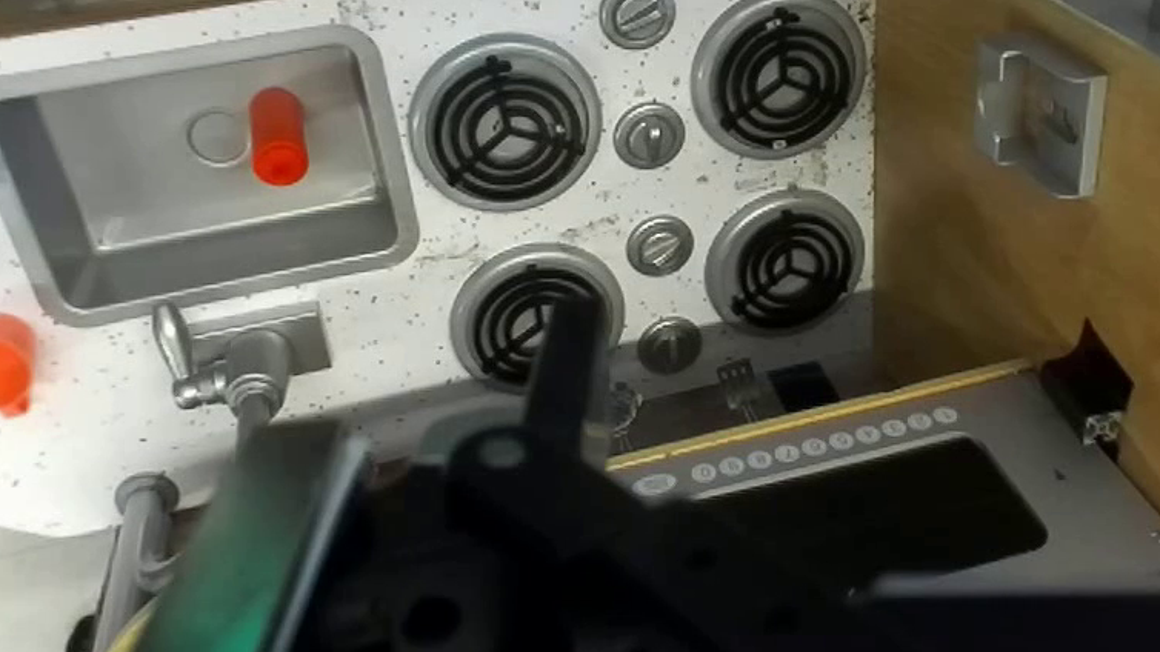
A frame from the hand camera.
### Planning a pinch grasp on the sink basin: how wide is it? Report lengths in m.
0.163 m

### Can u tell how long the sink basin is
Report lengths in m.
0.255 m

